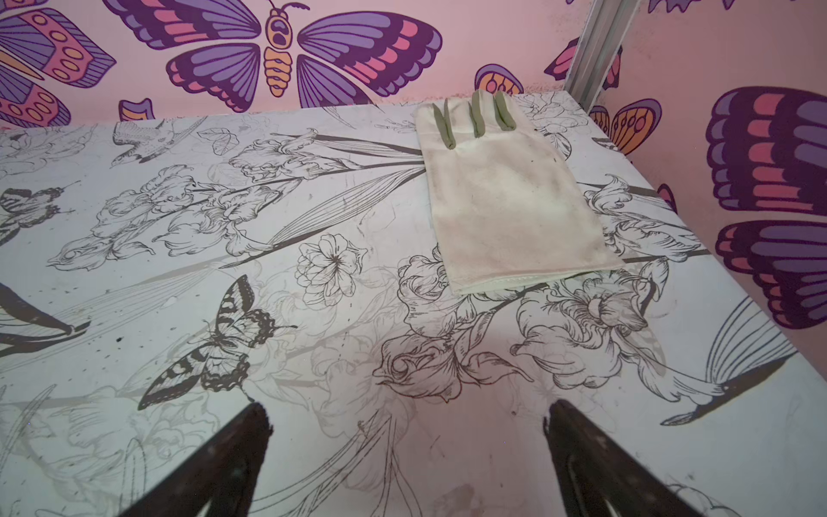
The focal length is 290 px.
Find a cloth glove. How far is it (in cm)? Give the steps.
Position in the image: (518, 228)
Edges: (430, 202), (571, 174)
Span in pixels = √((571 − 430)² + (202 − 174)²) = 144 px
Physical span ≈ 12.9 cm
Depth = focal length × physical span ÷ span in pixels = 290 × 12.9 ÷ 144 = 26.0 cm
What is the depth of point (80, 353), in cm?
18.9
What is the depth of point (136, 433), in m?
0.161
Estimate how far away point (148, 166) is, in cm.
31.1
